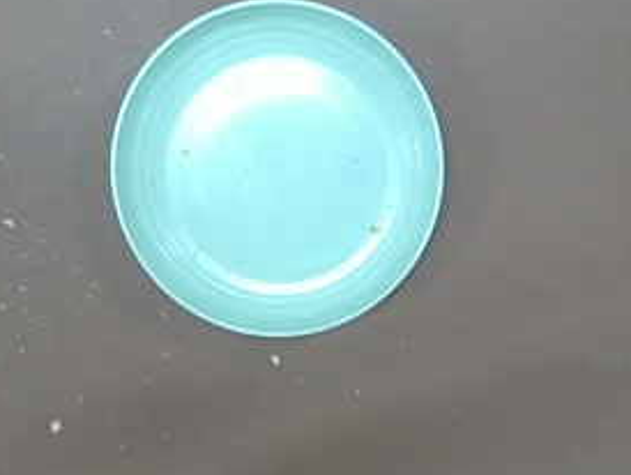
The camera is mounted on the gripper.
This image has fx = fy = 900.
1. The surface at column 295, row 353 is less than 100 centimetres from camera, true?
yes
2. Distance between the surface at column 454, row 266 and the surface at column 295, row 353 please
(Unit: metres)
0.116 metres
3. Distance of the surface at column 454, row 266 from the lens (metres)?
0.569 metres
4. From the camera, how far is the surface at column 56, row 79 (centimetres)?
54.9 centimetres
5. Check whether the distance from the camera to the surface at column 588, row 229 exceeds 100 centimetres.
no
